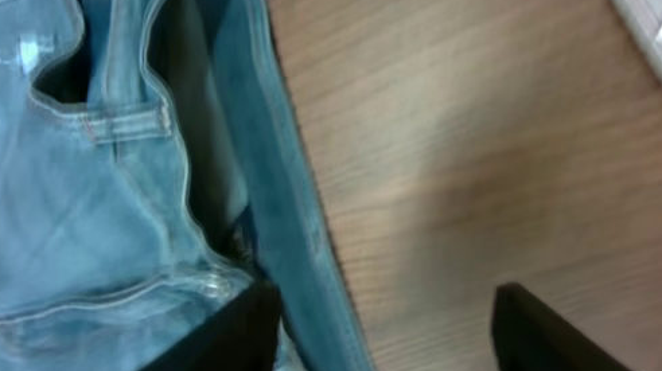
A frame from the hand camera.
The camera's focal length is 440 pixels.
Question: Operator question: is the jeans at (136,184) on the right of the gripper?
A) Yes
B) No
Answer: B

Question: Does the TCP fall short of the jeans after 300 millimeters along its heading?
A) No
B) Yes
Answer: A

